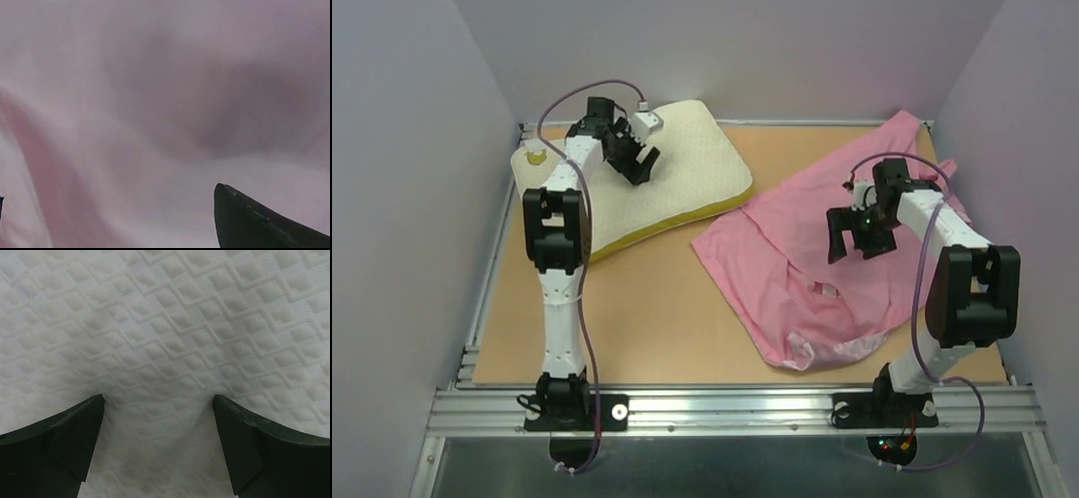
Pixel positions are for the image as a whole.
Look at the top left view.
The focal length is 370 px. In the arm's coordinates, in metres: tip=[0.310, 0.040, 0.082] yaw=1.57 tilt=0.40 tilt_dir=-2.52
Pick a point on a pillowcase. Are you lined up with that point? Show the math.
Pillowcase: pixel (172, 32)
Where the gripper would land: (124, 152)
Gap right in the image ≈ 0.019 m
Gap up in the image ≈ 0.058 m
Image right, in the arm's axes = (cos(yaw), sin(yaw)) = (cos(1.57), sin(1.57)) = (0.001, 1.000)
Image up, in the arm's axes = (-sin(yaw), cos(yaw)) = (-1.000, 0.001)
Move = gap right × image right + gap up × image up = 0.019 × (0.001, 1.000) + 0.058 × (-1.000, 0.001) = (-0.058, 0.019) m
New position = tip + move = (0.310, 0.040) + (-0.058, 0.019) = (0.252, 0.059) m
Length of the move = √((-0.058)² + 0.019²) = 0.061 m
Lined up (within 0.02 m)? 0.061 ≥ 0.02, so no
